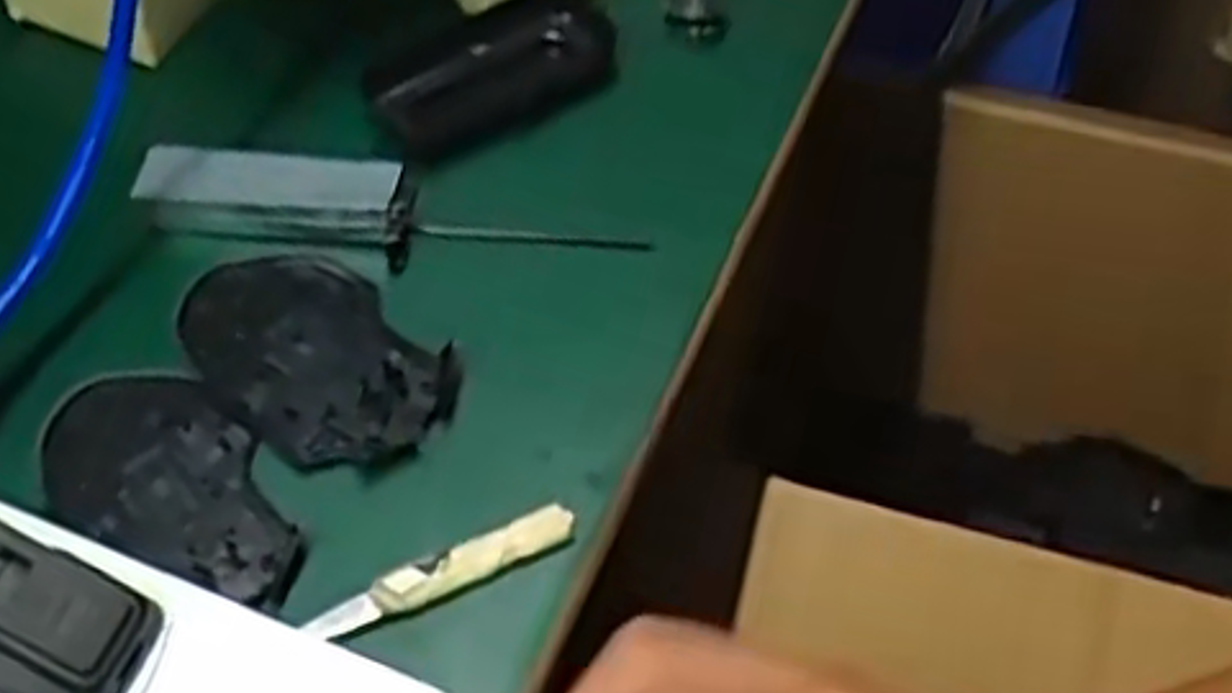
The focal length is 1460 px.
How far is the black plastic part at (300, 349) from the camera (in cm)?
55.3
